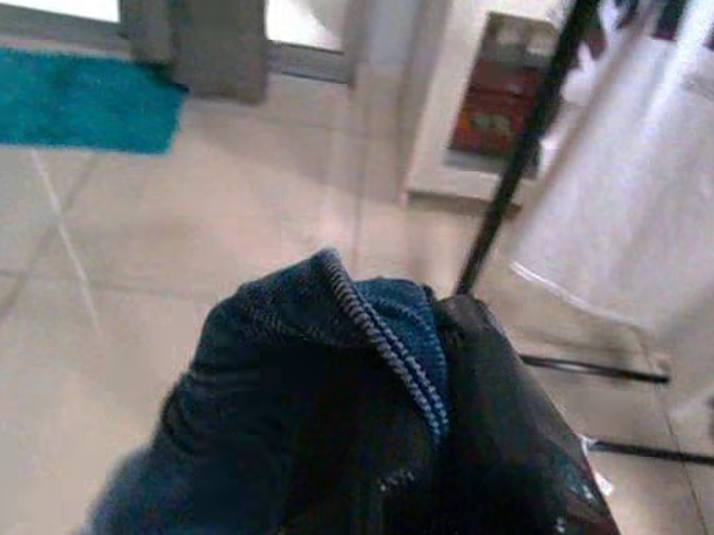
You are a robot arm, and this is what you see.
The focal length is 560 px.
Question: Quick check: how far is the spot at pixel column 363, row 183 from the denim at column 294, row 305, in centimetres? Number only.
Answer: 111.1

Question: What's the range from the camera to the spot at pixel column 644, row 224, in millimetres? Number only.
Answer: 609

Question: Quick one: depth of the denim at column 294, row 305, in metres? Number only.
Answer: 0.081

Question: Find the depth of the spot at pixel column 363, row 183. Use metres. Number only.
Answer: 1.177

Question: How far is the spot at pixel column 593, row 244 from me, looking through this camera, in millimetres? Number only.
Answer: 664

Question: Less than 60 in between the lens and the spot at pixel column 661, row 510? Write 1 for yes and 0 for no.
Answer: 1

